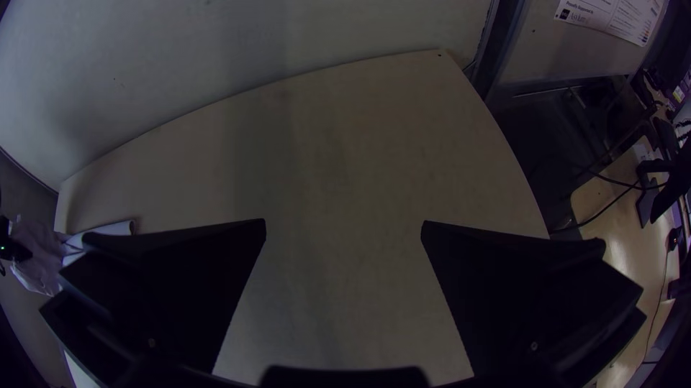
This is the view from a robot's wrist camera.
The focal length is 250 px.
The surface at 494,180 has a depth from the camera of 11.5 in.
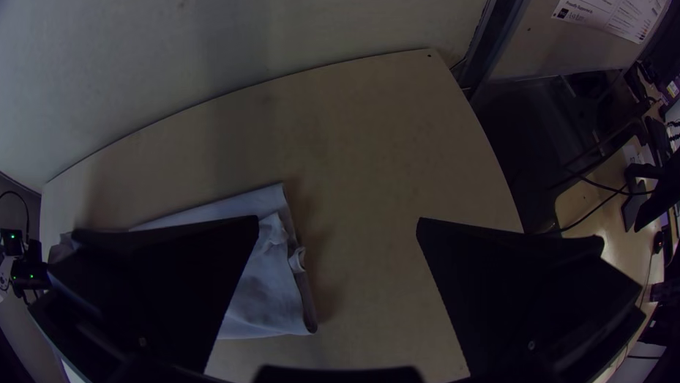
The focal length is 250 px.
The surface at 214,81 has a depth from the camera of 14.3 in.
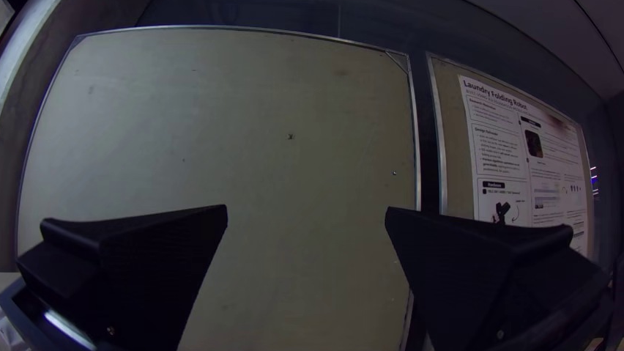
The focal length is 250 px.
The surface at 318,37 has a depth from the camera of 31.2 in.
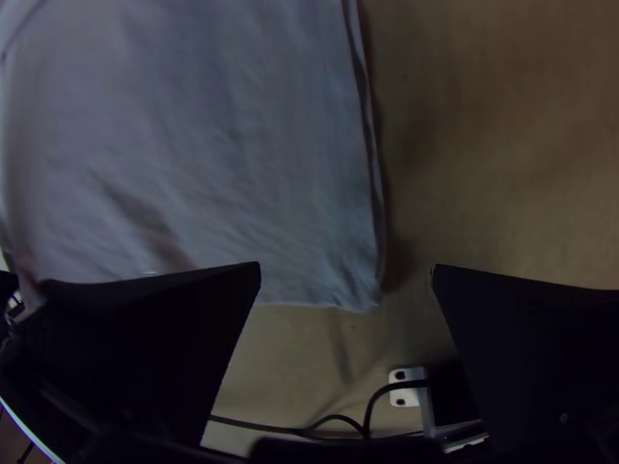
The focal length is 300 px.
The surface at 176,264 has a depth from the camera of 7.3 in.
